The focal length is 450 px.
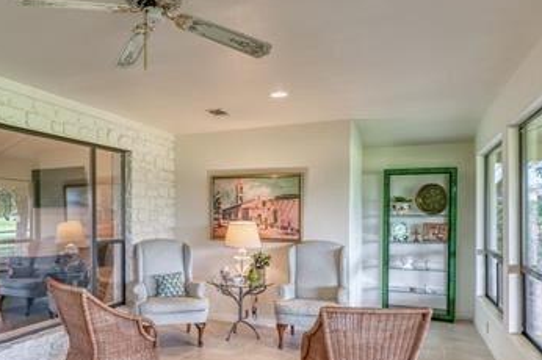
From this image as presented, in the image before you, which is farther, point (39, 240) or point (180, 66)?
point (39, 240)

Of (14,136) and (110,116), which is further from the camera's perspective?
(110,116)

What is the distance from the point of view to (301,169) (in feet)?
17.8

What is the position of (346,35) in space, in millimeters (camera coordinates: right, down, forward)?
(420, -850, 2862)

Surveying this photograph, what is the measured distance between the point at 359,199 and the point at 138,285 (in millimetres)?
3217

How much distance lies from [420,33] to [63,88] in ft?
9.04

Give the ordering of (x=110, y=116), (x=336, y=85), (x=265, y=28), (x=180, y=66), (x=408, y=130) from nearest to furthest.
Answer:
1. (x=265, y=28)
2. (x=180, y=66)
3. (x=336, y=85)
4. (x=110, y=116)
5. (x=408, y=130)

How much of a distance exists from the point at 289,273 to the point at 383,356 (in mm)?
2657

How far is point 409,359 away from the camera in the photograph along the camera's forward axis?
95.8 inches

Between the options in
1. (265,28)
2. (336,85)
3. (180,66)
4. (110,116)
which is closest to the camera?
(265,28)

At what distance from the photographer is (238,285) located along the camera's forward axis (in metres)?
4.91

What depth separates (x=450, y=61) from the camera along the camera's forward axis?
3453 millimetres

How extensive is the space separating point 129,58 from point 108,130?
2.66m

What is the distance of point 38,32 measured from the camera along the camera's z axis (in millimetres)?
2528

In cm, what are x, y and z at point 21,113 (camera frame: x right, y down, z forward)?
(-212, -57, 354)

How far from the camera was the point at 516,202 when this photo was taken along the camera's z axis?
397cm

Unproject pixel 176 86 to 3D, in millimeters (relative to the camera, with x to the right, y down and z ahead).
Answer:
(-816, -777, 3744)

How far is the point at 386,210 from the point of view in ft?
20.9

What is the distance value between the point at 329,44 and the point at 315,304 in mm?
2614

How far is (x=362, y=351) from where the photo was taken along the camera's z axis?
2384mm

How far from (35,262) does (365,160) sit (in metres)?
4.69

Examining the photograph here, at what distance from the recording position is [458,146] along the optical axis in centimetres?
649
